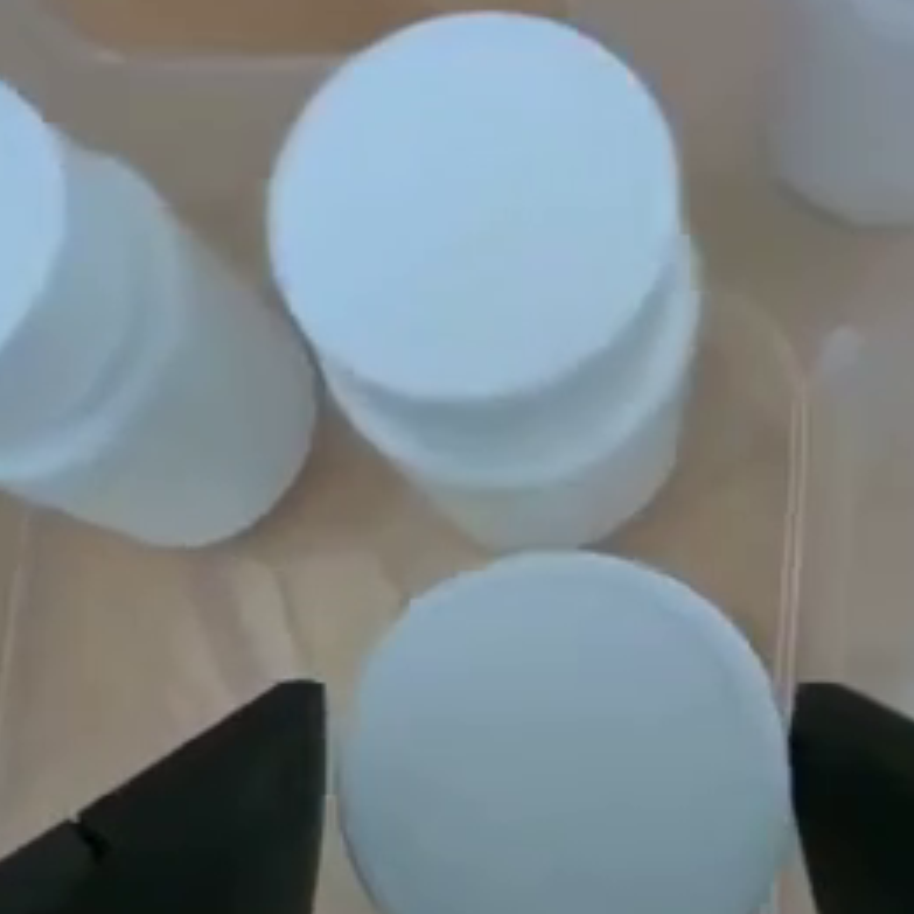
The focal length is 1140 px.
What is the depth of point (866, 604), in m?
0.154
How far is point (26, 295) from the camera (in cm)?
10.7
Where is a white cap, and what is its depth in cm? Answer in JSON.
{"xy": [562, 758], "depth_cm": 8.8}
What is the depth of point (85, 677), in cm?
17.6
